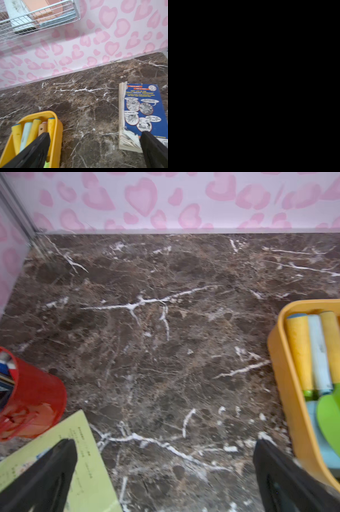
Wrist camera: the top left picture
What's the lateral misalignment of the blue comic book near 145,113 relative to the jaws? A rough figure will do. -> It comes to 153 millimeters to the right.
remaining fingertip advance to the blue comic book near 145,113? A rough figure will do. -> The blue comic book near 145,113: 155 millimeters.
